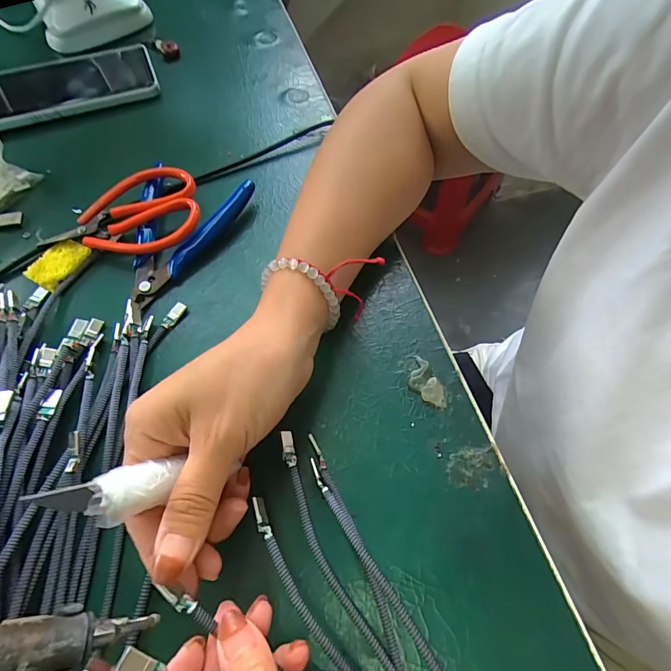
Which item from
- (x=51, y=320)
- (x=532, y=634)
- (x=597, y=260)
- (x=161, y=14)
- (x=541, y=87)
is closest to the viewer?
(x=532, y=634)

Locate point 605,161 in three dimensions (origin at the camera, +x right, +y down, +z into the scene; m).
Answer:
(0.147, -0.095, 0.221)

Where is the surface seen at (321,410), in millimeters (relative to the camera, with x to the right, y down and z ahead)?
(-8, 43, 230)

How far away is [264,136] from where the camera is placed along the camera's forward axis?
35.3 cm

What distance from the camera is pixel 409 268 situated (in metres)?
0.28

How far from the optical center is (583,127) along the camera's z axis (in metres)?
0.21

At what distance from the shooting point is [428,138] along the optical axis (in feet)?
0.92

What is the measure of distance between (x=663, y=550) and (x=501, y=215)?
0.99m

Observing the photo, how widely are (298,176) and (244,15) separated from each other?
28.4cm

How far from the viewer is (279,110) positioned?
366mm

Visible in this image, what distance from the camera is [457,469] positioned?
0.716 feet

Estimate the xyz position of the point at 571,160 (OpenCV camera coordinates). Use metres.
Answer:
(0.132, -0.098, 0.227)

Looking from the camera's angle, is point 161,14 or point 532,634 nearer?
point 532,634

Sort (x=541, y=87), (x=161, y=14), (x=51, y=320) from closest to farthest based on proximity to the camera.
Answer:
(x=541, y=87) < (x=51, y=320) < (x=161, y=14)

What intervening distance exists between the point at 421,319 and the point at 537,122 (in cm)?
12.7

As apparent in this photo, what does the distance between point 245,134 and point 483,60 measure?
211mm

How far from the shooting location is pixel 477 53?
0.23 m

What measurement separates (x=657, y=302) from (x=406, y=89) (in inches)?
7.97

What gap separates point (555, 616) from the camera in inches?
7.39

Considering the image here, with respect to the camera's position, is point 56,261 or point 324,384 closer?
point 324,384

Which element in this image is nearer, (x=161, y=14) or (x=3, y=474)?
(x=3, y=474)

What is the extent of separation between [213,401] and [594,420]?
0.651 ft

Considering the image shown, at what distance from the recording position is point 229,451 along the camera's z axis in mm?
167
